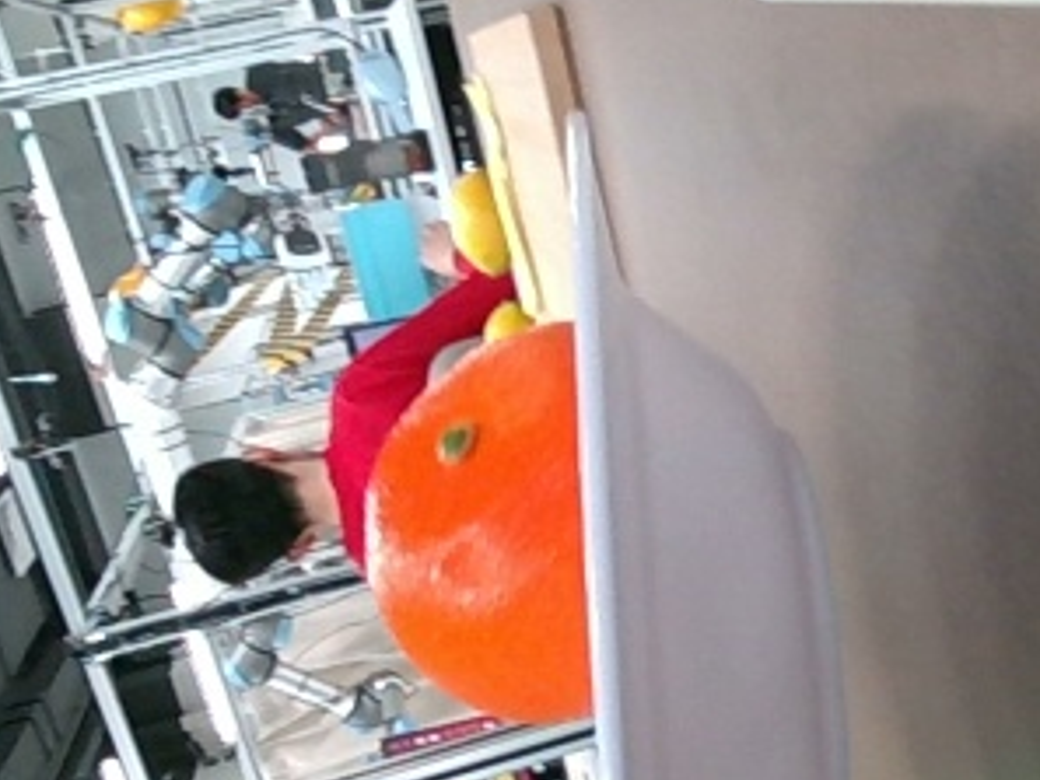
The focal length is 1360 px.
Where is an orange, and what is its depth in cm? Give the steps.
Position in the image: (474, 491)
Endpoints: (466, 359), (484, 712)
Size in pixels = √((484 − 466)² + (712 − 359)²) = 353 px
Actual size ≈ 7.1 cm
Depth = focal length × actual size / size in pixels = 1360 × 7.1 / 353 = 27.4 cm
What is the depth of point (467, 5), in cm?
105.0
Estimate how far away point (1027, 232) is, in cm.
25.0
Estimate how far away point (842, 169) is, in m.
0.339
